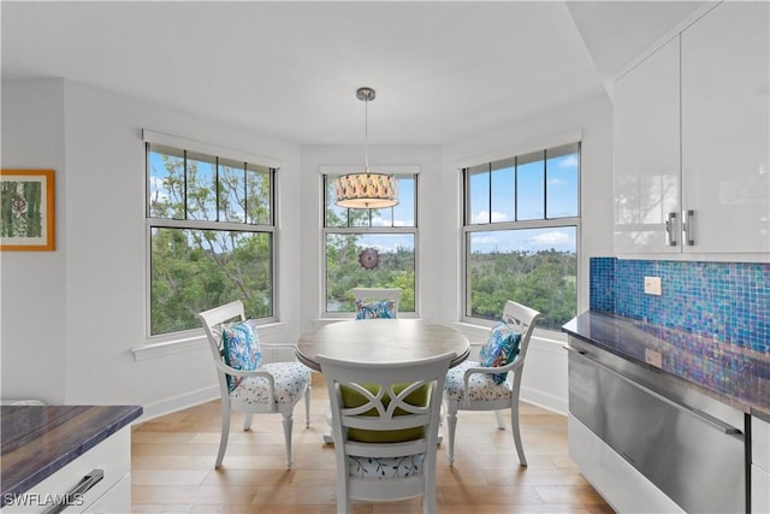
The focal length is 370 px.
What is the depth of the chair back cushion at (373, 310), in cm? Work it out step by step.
Opposite edges: (356, 310), (395, 309)
Actual span ≈ 35.8 cm
Span in pixels = √((395 - 356)² + (310 - 309)²) = 39 px
Distance from the camera = focal length × actual span / span in pixels = 370 × 35.8 / 39 = 339.6 cm
